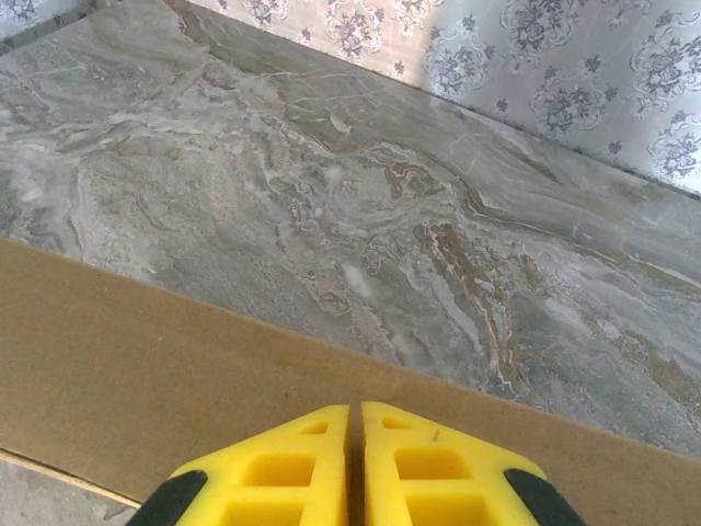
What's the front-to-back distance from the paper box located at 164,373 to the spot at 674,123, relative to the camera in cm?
approximately 26.0 centimetres
